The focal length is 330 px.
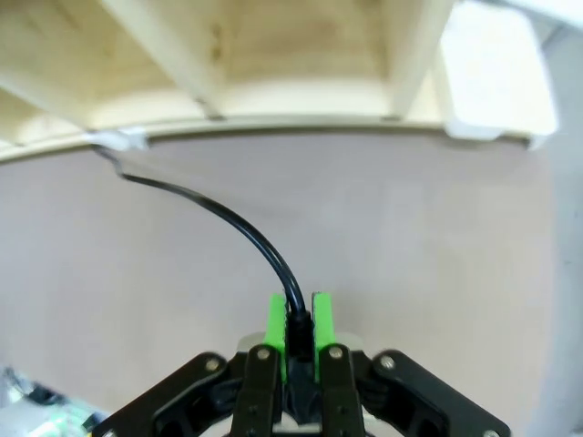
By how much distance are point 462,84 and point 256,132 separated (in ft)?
0.82

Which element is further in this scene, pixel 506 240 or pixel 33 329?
pixel 33 329

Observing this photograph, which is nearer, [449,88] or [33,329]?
[449,88]

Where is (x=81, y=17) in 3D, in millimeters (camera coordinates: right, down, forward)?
(-264, -261, 292)

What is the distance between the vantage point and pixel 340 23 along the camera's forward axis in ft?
1.09

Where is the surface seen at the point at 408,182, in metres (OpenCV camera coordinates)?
(0.138, -0.051, 0.373)

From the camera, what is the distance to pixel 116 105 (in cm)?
36.1

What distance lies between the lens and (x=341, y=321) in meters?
0.37

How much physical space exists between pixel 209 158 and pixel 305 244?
0.16 meters

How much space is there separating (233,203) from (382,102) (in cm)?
20.9

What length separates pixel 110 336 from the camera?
1.321ft

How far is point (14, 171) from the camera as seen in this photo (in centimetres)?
47.0

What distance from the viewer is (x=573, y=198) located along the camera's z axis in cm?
33.8

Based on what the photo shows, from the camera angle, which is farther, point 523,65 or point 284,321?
point 523,65

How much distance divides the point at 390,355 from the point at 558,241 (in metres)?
0.40

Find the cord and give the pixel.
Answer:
(245,231)

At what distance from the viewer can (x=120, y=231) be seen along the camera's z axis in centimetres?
41.6

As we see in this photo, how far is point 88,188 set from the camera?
0.43m
